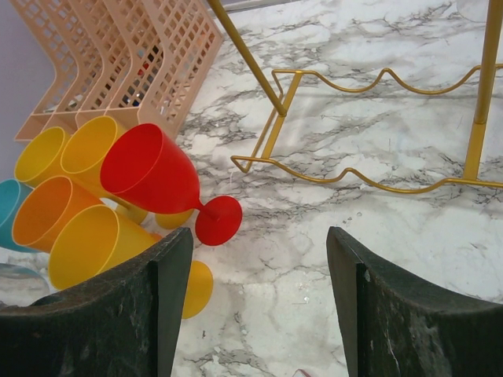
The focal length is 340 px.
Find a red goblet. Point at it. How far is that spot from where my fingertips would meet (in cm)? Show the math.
Where the fingertips would meet: at (260, 234), depth ≈ 14.9 cm
Red goblet: at (149, 177), depth ≈ 32.2 cm
Forward = object depth - fingertip depth = 32.2 - 14.9 = 17.3 cm
Right of the fingertips ≈ -11.1 cm
Down from the fingertips ≈ -3.2 cm
Straight-line distance = √(forward² + right² + down²) = √(17.3² + (-11.1)² + (-3.2)²) = 20.8 cm
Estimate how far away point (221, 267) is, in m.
0.44
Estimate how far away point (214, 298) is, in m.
0.42
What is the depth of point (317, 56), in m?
0.56
